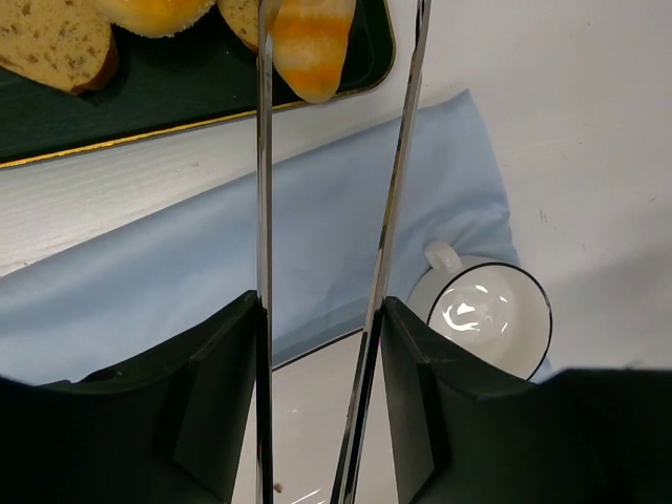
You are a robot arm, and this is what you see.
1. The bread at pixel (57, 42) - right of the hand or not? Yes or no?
no
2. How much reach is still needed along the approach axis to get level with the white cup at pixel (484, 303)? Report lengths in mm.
104 millimeters.
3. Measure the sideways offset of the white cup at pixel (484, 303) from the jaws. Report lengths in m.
It's 0.128 meters right.
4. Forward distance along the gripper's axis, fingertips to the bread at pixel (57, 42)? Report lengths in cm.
Something like 17.0 centimeters.
